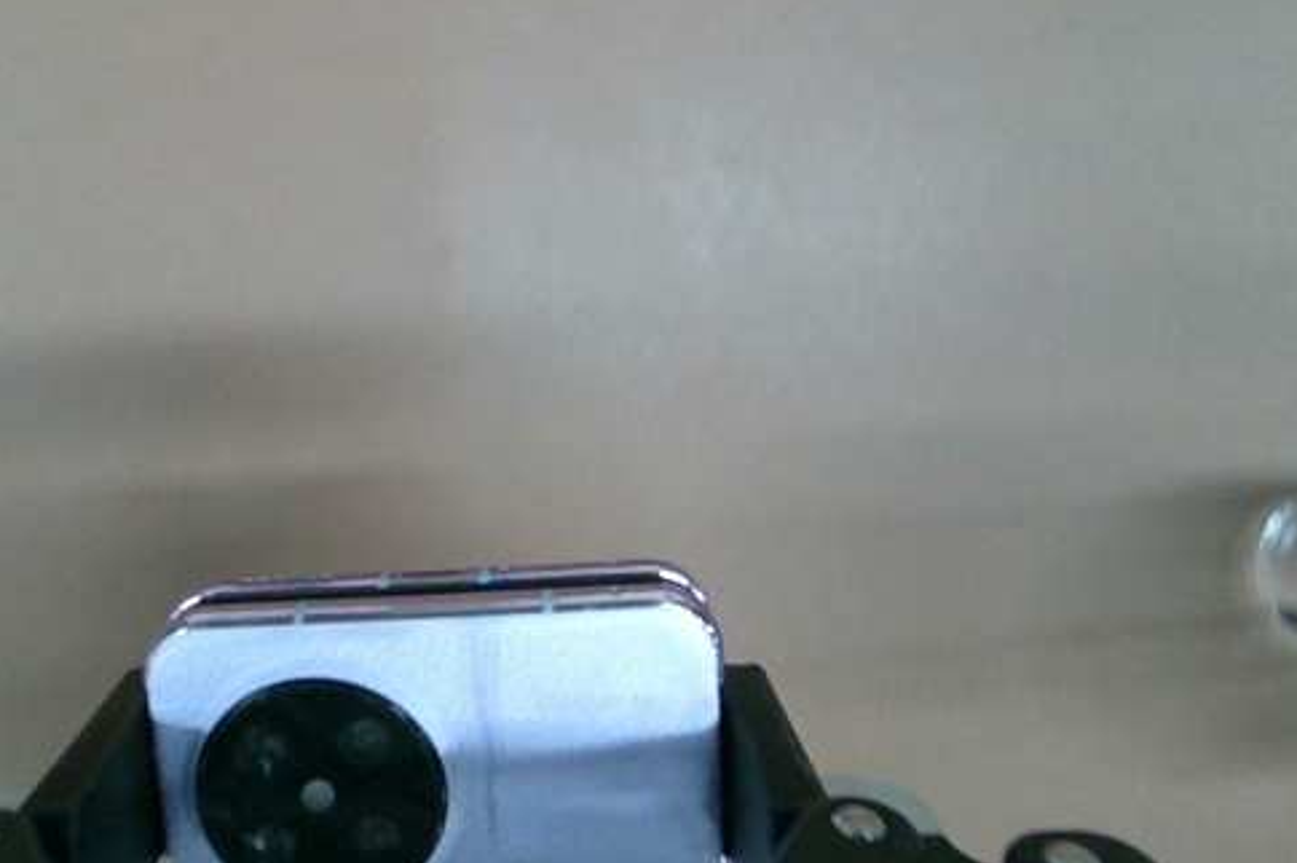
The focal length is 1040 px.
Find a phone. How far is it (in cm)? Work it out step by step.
Location: (416, 762)
Opposite edges: (160, 765), (720, 758)
Span in the image = sqrt((720 - 160)**2 + (765 - 758)**2) = 560 px
Physical span ~ 7.3 cm
Depth = focal length * physical span / span in the image = 1040 * 7.3 / 560 = 13.6 cm
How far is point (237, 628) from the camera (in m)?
0.13
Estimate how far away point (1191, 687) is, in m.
0.35
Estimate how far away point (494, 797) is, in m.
0.13
